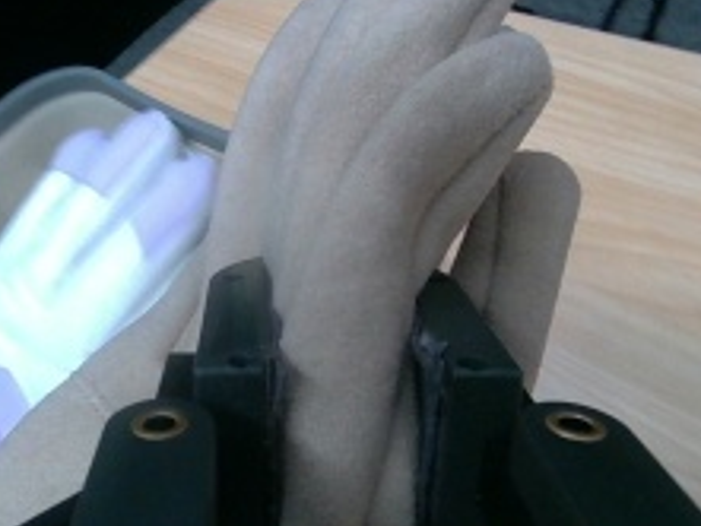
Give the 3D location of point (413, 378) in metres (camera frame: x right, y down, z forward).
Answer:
(0.008, 0.014, 0.087)

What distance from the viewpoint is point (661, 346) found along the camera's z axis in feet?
0.894

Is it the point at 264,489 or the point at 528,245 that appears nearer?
the point at 264,489

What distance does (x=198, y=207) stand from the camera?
9.71 inches

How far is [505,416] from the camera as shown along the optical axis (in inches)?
3.00

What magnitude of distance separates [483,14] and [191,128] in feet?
0.630

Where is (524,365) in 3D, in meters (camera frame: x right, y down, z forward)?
(0.023, 0.014, 0.098)

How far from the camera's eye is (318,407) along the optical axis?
0.273ft

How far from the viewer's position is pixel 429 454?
8.0 centimetres

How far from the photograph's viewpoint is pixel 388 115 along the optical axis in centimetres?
8.8

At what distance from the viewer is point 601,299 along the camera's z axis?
28.9 centimetres

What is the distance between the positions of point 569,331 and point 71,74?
24.4 centimetres

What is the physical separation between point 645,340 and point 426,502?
0.218 meters

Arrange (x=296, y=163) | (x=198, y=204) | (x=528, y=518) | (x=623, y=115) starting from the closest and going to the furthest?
(x=528, y=518) → (x=296, y=163) → (x=198, y=204) → (x=623, y=115)

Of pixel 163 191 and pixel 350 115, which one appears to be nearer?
pixel 350 115

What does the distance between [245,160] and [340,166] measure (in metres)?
0.024

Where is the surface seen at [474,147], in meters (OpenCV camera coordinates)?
(0.015, -0.015, 0.091)

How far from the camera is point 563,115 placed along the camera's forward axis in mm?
352

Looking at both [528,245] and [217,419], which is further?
[528,245]

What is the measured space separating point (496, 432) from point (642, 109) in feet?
1.006

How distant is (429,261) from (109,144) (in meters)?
0.205

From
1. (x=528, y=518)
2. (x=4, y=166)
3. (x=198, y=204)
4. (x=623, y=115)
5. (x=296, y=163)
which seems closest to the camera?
(x=528, y=518)

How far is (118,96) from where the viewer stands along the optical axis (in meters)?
0.306
